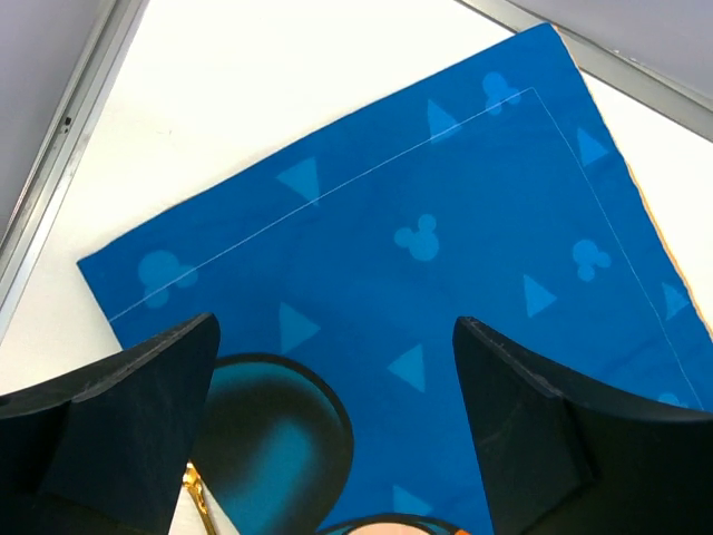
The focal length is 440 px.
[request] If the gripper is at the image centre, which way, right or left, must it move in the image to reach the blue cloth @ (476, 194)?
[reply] right
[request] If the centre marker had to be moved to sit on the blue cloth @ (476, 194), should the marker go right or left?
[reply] right
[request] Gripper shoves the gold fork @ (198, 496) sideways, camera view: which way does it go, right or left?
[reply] left
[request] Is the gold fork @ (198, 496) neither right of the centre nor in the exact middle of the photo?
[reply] yes
